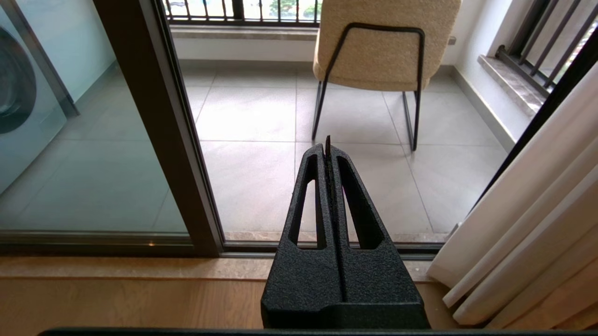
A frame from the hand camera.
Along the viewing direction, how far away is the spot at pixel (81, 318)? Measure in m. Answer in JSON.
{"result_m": 1.042}
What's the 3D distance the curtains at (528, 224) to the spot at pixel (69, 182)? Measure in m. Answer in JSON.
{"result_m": 1.230}
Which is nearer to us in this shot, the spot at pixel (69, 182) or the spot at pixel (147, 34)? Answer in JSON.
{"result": "spot at pixel (147, 34)"}
